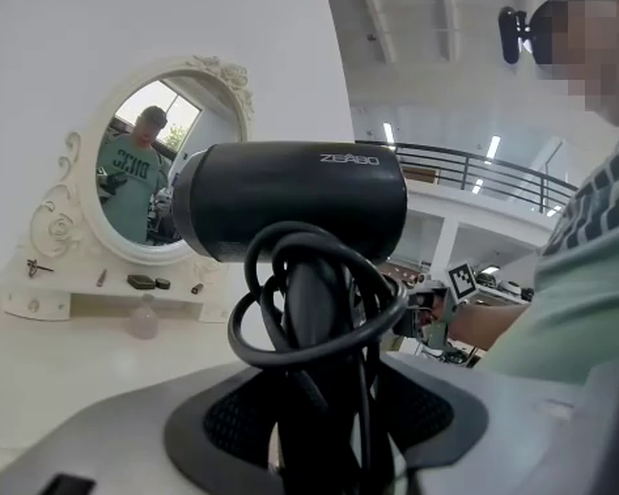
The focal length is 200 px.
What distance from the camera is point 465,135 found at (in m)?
3.734

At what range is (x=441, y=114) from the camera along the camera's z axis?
370.9 cm

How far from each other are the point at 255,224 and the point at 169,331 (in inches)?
23.55

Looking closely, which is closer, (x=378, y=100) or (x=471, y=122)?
(x=471, y=122)

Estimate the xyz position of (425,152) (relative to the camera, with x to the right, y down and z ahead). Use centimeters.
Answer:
(222.0, -187.1, 328.0)

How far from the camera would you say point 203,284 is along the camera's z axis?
695mm

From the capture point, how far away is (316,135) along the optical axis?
104.9cm

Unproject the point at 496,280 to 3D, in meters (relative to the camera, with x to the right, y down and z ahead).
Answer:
(2.712, 0.455, 2.158)

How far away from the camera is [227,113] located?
2.085ft

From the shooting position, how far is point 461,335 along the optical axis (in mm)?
277

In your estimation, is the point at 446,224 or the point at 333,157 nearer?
the point at 333,157

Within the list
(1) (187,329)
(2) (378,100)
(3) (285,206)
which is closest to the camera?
(3) (285,206)

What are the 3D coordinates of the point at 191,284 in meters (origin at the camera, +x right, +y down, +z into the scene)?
(-0.429, 0.131, 0.657)

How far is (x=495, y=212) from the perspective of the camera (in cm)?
216.0

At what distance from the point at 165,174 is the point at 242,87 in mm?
405

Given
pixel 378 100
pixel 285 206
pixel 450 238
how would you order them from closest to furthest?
pixel 285 206 → pixel 450 238 → pixel 378 100

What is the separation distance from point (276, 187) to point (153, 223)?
2.194 feet

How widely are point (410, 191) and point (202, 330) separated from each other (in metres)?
3.289

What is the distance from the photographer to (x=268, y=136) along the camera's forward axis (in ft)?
2.612

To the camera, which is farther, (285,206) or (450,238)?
(450,238)

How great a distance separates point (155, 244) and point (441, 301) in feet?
2.583

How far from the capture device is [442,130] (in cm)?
398.2

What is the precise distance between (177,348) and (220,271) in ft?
1.215
